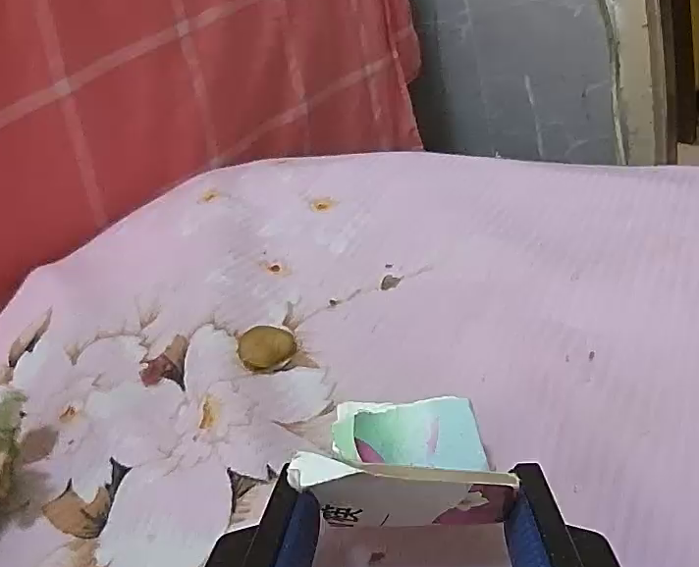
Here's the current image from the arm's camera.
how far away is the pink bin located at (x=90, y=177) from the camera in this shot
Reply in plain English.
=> This photo doesn't show any pink bin.
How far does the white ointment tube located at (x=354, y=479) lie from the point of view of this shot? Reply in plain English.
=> The camera can't see the white ointment tube from here.
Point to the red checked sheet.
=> (x=36, y=63)
